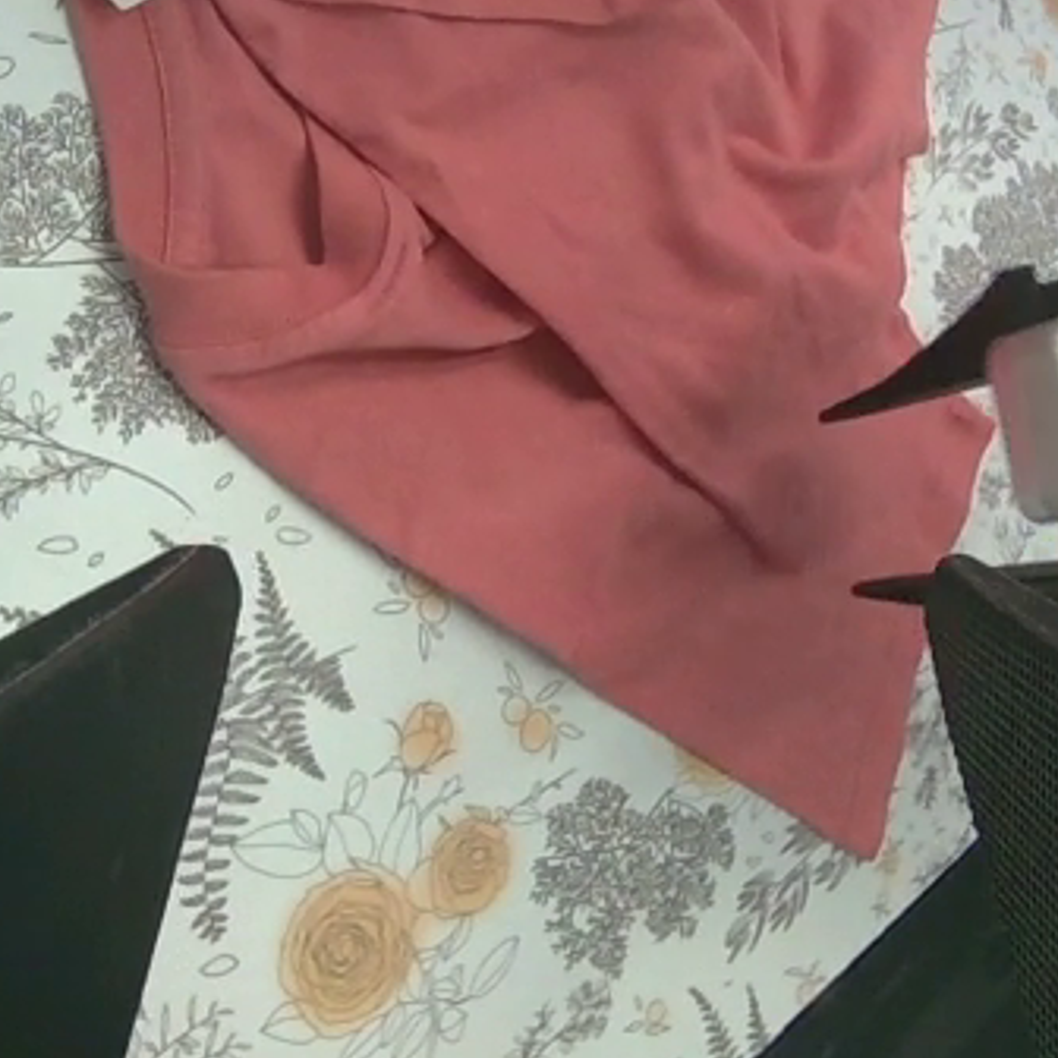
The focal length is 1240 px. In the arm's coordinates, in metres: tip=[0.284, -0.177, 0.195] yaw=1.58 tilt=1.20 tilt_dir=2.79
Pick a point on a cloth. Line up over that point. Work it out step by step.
Cloth: pixel (514, 124)
Spot straight below the gripper: (49, 611)
Offset right in the picture ~ 0.110 m
Offset up in the picture ~ 0.142 m
Picture right, in the arm's axes = (cos(yaw), sin(yaw)) = (cos(1.58), sin(1.58)) = (-0.009, 1.000)
Picture up, in the arm's axes = (-sin(yaw), cos(yaw)) = (-1.000, -0.009)
Move = offset right * picture right + offset up * picture up = 0.110 * (-0.009, 1.000) + 0.142 * (-1.000, -0.009) = (-0.143, 0.109) m
Target = tip + move = (0.284, -0.177) + (-0.143, 0.109) = (0.141, -0.068) m
Distance to move = sqrt((-0.143)**2 + 0.109**2) = 0.180 m
Lined up already (within 0.02 m)? 0.180 >= 0.02, so no
